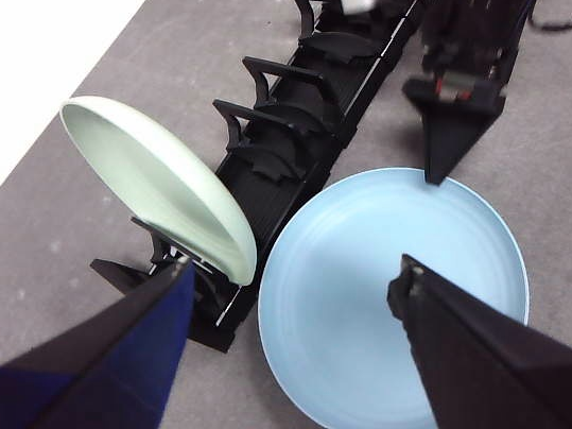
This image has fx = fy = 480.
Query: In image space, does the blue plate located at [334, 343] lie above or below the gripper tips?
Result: In the photo, the blue plate located at [334, 343] is below the gripper tips.
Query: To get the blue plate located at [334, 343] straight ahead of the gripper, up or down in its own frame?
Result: Shift down.
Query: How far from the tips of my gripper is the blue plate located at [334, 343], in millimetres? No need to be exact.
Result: Around 266 millimeters, I'd say.
